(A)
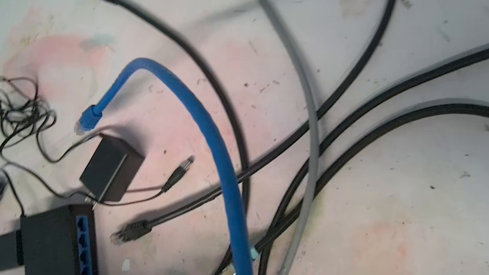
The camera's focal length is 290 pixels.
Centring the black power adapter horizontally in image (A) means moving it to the right.
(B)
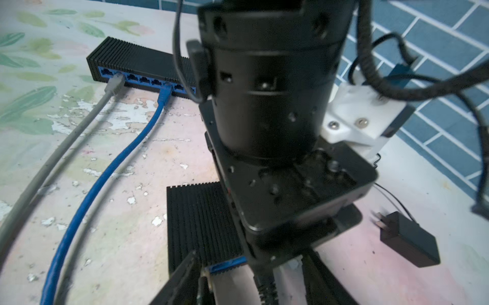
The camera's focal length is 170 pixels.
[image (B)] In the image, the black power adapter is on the right.
